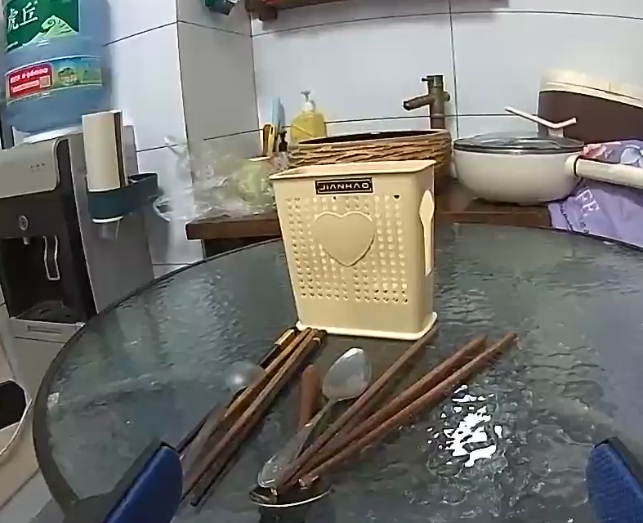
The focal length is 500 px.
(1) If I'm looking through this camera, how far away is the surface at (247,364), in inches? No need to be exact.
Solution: 16 in
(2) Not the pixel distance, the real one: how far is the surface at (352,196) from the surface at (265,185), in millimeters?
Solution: 731 mm
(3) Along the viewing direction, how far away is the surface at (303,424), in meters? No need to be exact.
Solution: 0.33 m
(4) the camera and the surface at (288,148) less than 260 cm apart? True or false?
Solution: True
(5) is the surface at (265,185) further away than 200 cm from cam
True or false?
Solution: False
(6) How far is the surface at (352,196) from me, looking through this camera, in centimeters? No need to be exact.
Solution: 43 cm
